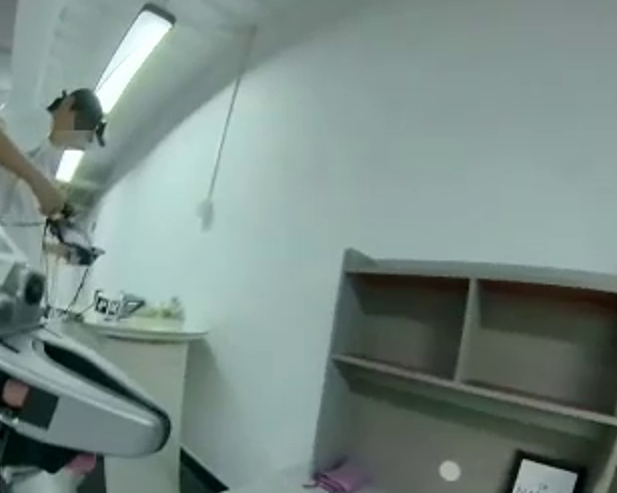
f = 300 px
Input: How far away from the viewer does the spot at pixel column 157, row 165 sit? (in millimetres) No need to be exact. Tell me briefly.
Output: Looks like 2392 millimetres.
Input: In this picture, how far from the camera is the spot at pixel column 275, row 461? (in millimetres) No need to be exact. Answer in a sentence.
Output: I'd say 861 millimetres.
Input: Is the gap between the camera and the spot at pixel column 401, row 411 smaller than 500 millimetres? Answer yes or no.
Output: No.
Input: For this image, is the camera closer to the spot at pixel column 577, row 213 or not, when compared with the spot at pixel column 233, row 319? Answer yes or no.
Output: Yes.
